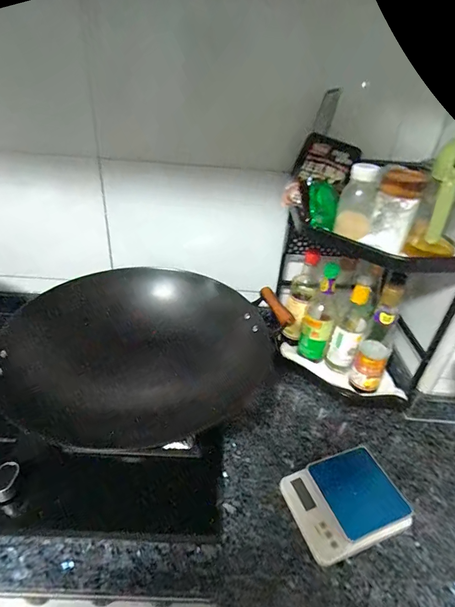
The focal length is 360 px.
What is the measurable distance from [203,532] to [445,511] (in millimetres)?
404

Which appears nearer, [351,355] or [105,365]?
[105,365]

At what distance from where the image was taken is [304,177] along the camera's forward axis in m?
0.695

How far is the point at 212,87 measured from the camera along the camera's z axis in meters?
0.614

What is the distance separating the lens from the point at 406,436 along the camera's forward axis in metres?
0.717

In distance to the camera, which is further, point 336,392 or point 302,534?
point 336,392

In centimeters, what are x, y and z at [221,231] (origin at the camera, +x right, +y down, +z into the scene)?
(-1.6, -20.1, 99.7)

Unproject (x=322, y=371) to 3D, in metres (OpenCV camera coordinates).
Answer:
(0.221, 0.158, 0.830)

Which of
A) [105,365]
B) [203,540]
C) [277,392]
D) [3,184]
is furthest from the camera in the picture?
[3,184]

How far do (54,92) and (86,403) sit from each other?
52.4 centimetres

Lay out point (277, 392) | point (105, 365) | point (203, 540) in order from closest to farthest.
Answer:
point (203, 540) < point (105, 365) < point (277, 392)

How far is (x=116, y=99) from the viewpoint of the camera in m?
0.697

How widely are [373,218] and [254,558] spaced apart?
555 mm

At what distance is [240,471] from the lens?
626mm

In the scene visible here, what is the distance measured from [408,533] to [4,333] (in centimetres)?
76.0

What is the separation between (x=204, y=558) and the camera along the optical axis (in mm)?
515

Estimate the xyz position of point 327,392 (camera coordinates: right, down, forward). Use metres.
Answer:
(0.224, 0.198, 0.791)

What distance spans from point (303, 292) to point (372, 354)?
20.2 cm

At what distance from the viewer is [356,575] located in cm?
51.0

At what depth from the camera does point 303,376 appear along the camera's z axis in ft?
2.712

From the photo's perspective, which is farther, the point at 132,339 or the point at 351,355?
the point at 351,355

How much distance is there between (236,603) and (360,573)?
0.183 metres

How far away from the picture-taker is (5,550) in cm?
50.5
